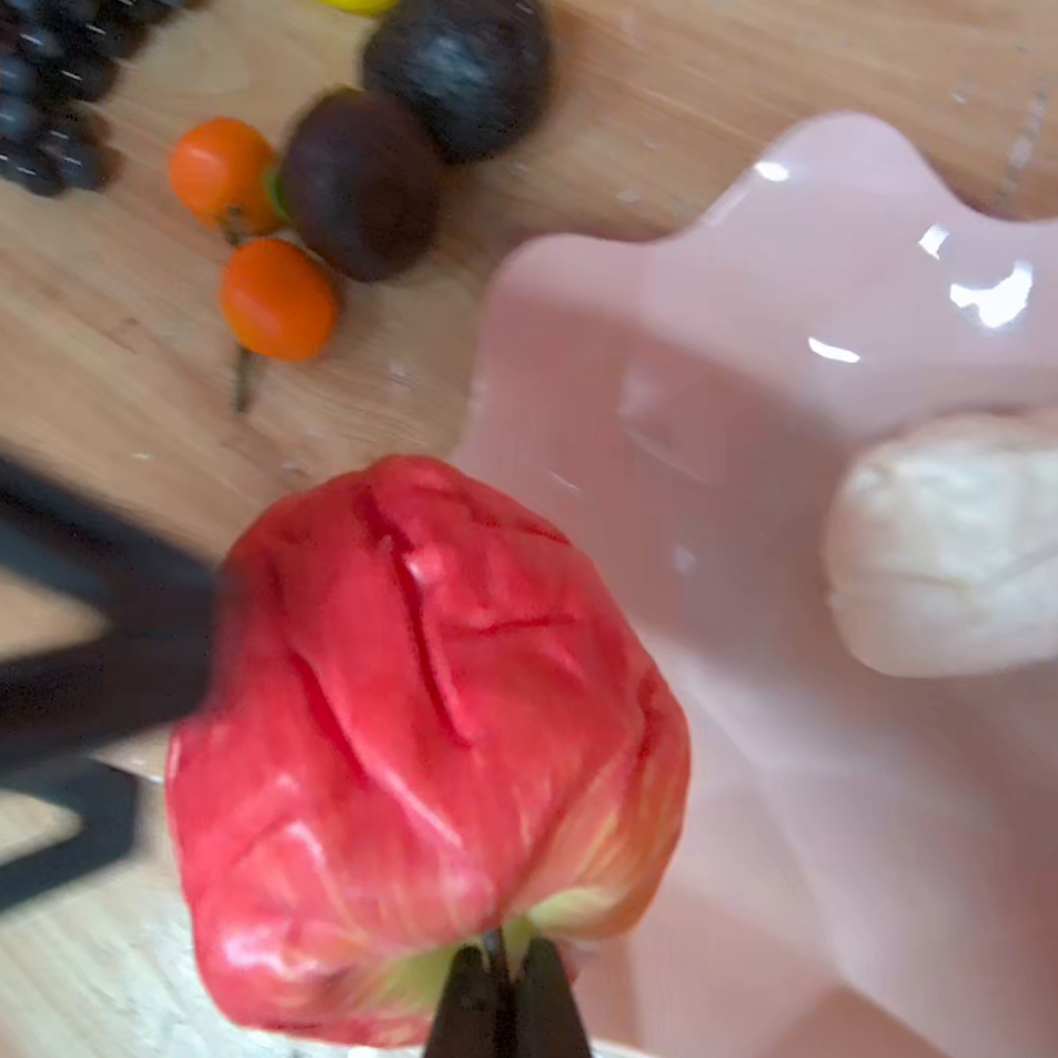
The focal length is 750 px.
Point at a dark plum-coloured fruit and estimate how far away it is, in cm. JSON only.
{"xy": [361, 184], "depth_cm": 25.4}
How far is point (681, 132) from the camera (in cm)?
29.9
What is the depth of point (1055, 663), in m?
0.22
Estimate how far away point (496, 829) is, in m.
0.08
